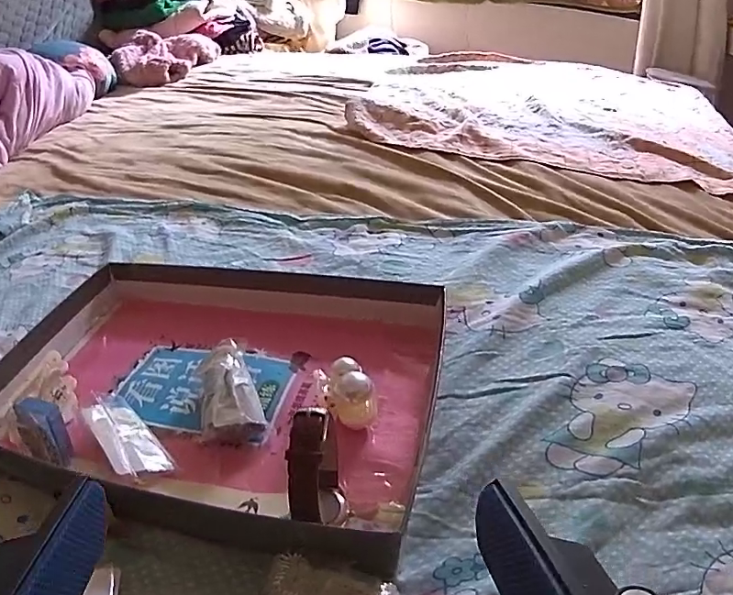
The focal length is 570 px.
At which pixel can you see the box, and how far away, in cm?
(205, 518), 25.9 cm

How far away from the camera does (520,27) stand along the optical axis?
8.337ft

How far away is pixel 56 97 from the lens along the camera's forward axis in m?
1.11

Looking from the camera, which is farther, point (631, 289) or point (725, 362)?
point (631, 289)

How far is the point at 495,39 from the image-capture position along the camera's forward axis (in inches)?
102.53

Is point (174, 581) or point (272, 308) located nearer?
point (174, 581)

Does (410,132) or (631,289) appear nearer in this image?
(631,289)

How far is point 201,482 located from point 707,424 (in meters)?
0.34

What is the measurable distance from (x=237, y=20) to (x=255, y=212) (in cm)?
178.3

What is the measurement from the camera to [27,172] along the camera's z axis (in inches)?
34.80

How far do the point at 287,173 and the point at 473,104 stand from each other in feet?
1.60

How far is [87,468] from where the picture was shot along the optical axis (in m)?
0.31

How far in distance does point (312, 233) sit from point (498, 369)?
28.4 centimetres

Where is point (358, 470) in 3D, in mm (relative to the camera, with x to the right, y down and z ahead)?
(-4, 101, 318)

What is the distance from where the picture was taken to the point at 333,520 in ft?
0.91

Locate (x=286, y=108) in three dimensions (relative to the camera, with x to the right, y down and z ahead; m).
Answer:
(-0.155, -0.390, 1.105)

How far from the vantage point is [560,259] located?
527mm

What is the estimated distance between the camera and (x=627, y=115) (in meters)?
1.08
